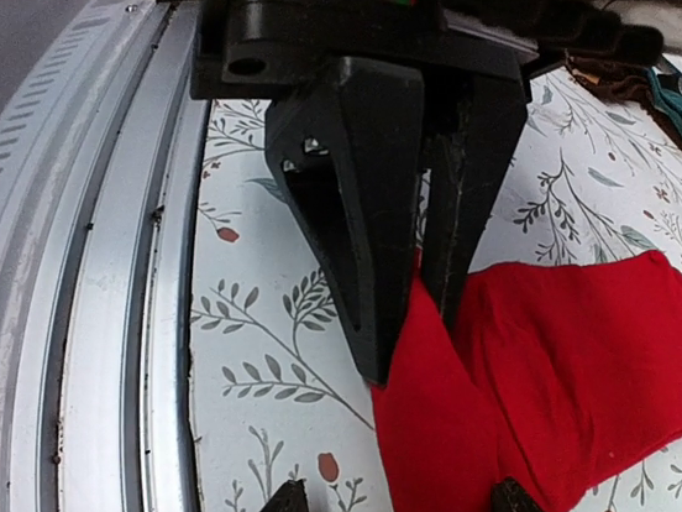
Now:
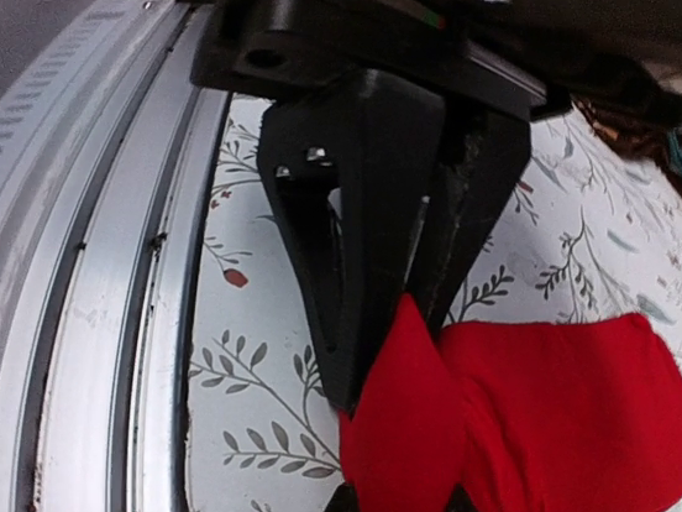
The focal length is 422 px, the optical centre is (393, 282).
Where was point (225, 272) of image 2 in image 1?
[218, 231]
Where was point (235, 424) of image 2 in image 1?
[232, 360]
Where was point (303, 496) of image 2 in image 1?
[295, 420]
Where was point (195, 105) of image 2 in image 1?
[183, 94]
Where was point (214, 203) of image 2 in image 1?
[205, 174]
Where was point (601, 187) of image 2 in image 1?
[581, 129]
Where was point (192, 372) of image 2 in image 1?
[192, 319]
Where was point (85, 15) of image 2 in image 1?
[73, 25]
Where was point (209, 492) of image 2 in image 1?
[211, 422]
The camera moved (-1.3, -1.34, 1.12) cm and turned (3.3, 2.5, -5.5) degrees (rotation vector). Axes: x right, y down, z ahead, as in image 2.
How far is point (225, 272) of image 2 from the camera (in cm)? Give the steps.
Match in image 1: (218, 231)
Lens distortion: too large to triangulate
Depth by eye: about 13.0 cm
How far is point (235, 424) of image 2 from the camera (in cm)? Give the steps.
Match in image 1: (232, 360)
Lens distortion: too large to triangulate
Depth by eye: about 10.5 cm
